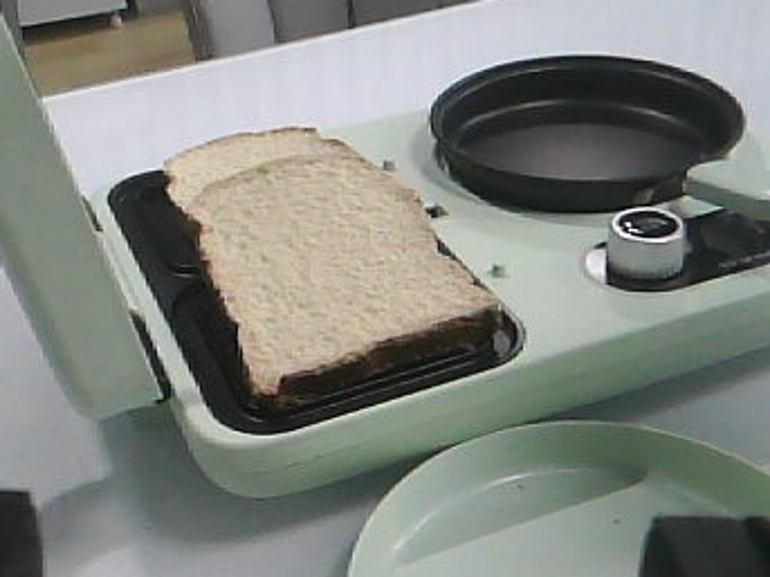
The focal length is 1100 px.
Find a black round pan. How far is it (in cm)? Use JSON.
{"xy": [578, 131], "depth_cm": 63.2}
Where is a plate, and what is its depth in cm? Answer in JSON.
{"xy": [492, 571], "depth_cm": 42.1}
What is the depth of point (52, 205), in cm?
33.0
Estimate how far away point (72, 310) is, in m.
0.351
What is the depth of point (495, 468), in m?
0.458
